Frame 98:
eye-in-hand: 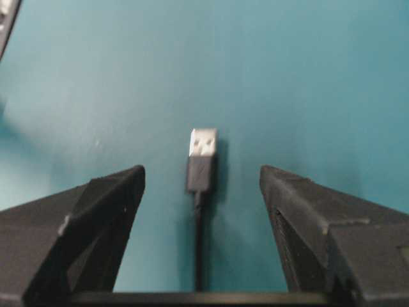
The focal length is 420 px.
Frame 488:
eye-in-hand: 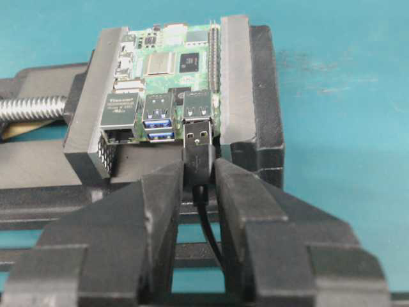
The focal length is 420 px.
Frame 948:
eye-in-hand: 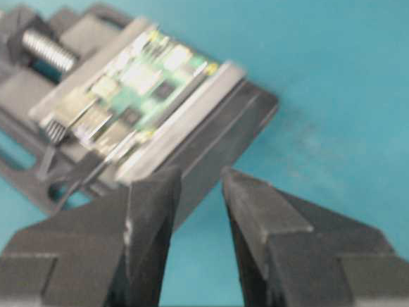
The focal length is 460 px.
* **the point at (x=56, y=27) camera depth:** 37.5 centimetres
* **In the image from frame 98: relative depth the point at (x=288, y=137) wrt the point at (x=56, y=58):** -5.6 centimetres
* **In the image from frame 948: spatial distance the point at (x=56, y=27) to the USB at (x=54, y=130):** 13.1 centimetres
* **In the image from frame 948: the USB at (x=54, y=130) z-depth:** 28.3 centimetres
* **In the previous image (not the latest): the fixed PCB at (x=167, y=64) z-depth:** 24.2 centimetres
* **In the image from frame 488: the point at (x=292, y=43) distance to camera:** 34.2 centimetres
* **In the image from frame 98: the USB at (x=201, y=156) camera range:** 19.5 centimetres
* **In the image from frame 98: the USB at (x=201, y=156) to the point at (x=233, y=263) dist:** 5.0 centimetres
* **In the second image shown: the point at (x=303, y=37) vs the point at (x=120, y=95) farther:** the point at (x=303, y=37)
